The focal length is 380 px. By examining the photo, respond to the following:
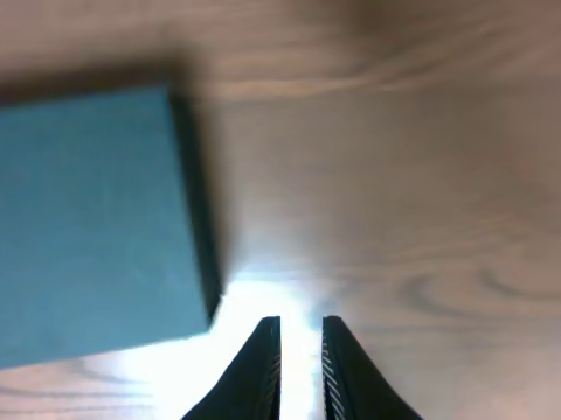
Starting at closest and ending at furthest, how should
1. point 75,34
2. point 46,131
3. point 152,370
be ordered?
point 46,131 < point 75,34 < point 152,370

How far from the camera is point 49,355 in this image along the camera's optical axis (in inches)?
11.11

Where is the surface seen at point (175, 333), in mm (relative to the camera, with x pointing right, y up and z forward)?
(-76, -90, 282)

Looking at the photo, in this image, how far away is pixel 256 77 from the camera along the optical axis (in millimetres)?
342

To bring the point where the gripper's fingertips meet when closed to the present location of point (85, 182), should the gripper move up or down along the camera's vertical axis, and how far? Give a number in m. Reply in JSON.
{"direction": "up", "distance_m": 0.054}

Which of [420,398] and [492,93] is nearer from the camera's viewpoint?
[492,93]

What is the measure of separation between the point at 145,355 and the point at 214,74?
0.271m

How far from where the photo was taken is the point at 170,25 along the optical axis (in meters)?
0.337

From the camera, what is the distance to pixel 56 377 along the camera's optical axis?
1.209 ft

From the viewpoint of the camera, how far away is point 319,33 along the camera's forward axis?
13.33 inches

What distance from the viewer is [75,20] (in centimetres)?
33.5

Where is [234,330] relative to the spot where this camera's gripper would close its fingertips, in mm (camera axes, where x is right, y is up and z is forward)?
(-49, -81, 272)

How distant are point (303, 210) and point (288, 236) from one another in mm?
28

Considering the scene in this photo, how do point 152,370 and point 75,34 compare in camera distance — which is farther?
point 152,370

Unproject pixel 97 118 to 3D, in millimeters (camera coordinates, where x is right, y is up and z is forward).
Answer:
(-125, 63, 265)

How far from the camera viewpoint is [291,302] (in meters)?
0.364

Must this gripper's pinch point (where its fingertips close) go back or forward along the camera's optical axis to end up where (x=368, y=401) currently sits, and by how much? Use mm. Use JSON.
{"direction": "back", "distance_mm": 40}

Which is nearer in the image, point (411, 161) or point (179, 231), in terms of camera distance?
point (179, 231)

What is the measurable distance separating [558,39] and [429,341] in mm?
316

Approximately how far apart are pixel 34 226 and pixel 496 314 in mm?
410

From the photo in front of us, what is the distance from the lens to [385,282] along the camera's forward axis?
364 millimetres

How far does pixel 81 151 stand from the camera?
0.267 m

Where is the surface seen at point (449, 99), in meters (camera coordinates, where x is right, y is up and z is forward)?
(0.159, 0.104, 0.346)

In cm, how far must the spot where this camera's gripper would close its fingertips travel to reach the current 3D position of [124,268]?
21.5

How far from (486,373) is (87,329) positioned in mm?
372

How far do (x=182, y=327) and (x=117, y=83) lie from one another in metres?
0.219

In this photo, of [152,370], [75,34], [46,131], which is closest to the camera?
[46,131]
